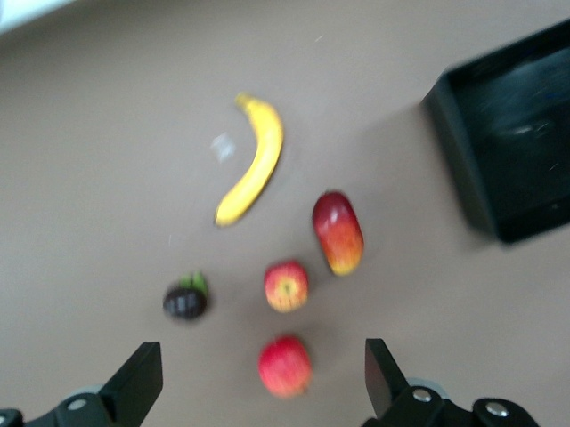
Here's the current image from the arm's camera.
| object width the apple at (286, 369) | 0.074 m. |
| viewer distance to the banana | 0.493 m. |
| the apple at (286, 369) camera depth | 0.484 m. |
